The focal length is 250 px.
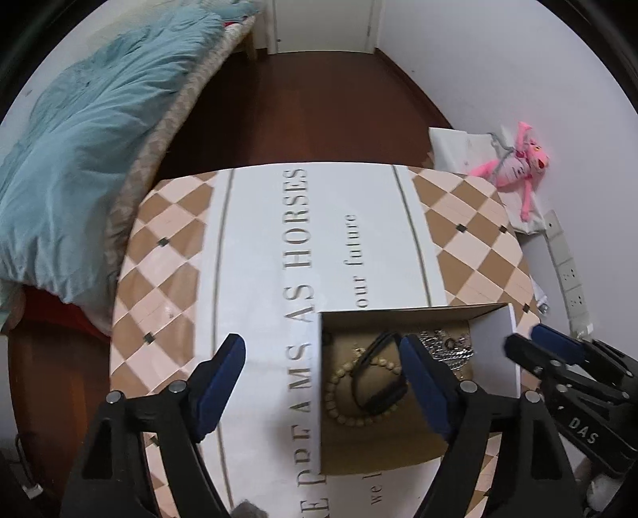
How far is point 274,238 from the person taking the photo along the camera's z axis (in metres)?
0.267

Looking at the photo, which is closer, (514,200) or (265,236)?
(265,236)

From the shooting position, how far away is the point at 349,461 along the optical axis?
0.475 ft

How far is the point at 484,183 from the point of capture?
321 millimetres

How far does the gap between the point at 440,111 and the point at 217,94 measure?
4.457 ft

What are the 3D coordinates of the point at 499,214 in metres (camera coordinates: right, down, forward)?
(0.275, -0.087, 0.297)

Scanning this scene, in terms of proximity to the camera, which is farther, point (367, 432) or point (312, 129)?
point (312, 129)

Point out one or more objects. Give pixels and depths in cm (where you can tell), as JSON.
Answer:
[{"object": "black strap", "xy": [379, 383], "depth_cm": 21.1}, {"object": "wooden bead bracelet", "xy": [339, 399]}]

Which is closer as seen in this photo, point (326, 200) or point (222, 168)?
point (326, 200)

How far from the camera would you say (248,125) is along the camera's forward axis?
101.0cm

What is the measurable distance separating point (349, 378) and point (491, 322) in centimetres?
15.0

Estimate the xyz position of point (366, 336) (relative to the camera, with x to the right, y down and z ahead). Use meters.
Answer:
(0.044, 0.062, 0.228)

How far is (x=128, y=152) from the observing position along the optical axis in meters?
0.289

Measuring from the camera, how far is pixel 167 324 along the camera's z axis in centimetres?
22.4

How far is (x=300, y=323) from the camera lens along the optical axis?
0.766 ft

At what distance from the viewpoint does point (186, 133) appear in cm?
99.7

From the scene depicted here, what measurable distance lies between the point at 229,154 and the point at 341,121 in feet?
1.839

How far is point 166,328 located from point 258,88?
155.1 cm
